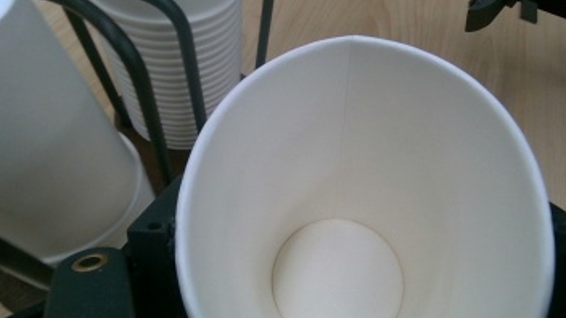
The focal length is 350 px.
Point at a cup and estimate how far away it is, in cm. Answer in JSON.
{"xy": [365, 232], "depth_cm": 12.5}
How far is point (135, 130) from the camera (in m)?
0.236
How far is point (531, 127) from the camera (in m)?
0.321
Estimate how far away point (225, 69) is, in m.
0.201
